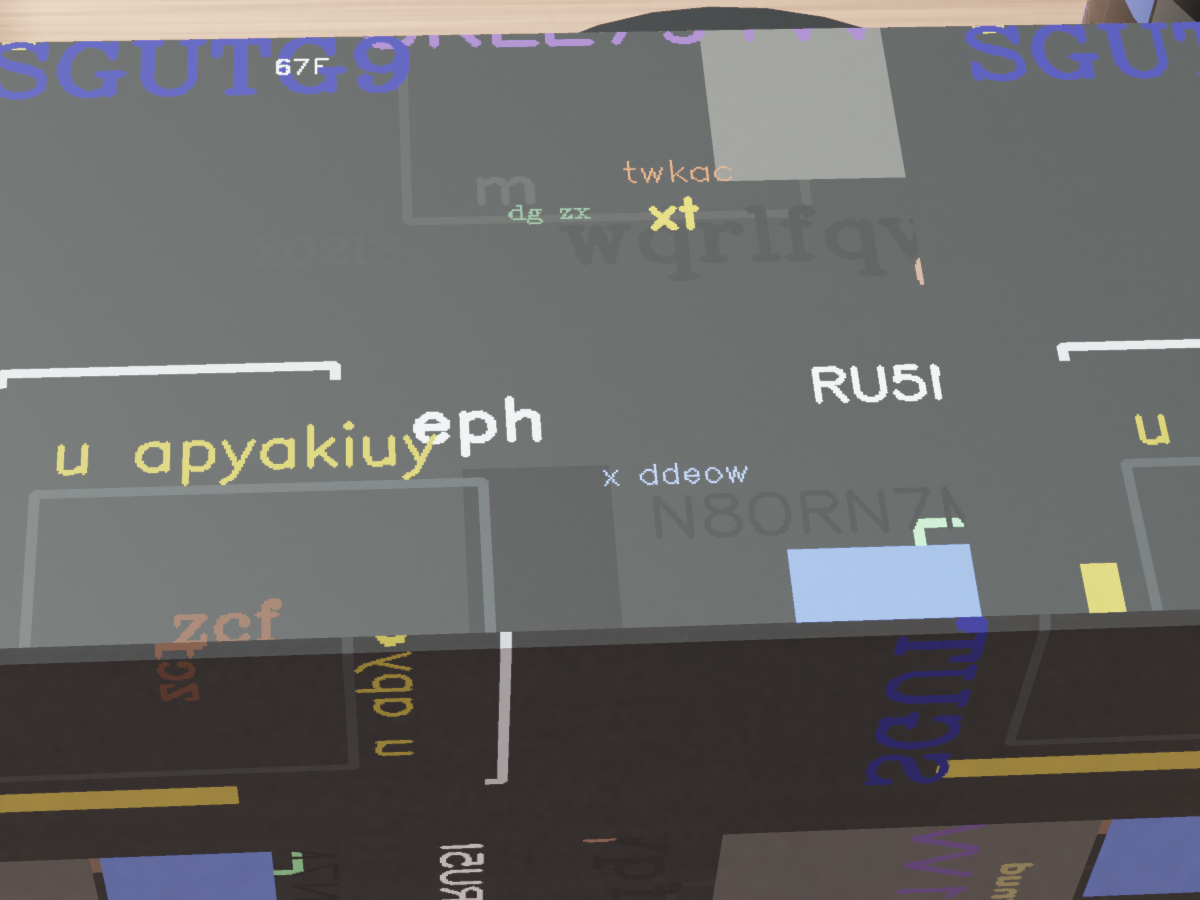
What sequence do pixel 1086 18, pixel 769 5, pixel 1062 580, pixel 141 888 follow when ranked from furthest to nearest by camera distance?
pixel 769 5 → pixel 1086 18 → pixel 141 888 → pixel 1062 580

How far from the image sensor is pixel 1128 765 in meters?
0.211

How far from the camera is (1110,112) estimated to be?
0.223 meters

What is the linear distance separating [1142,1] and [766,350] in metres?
0.254

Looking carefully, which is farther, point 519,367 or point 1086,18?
point 1086,18

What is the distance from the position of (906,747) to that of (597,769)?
0.075 ft

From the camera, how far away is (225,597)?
0.192 m

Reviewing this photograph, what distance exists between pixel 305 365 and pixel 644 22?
10.26 inches

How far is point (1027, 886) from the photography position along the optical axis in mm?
226

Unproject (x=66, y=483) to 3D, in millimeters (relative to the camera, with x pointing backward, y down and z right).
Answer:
(-197, 2, -37)

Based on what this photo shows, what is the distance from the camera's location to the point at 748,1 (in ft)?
1.730

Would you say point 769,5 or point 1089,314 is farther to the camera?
point 769,5

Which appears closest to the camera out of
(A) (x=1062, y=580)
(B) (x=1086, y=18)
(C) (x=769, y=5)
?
(A) (x=1062, y=580)

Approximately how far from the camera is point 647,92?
0.222m

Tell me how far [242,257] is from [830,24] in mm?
261

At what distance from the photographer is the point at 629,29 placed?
455 millimetres

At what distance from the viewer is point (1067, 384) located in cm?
20.6

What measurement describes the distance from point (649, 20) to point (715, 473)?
265mm

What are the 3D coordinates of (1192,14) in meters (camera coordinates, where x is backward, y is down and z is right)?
(-0.431, -0.067, 0.091)

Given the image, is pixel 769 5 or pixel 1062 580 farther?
pixel 769 5

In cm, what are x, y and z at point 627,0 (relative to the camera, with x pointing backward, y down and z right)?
(-52.6, -8.4, 0.5)

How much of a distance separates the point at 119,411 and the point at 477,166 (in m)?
0.035

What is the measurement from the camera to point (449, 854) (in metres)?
0.215
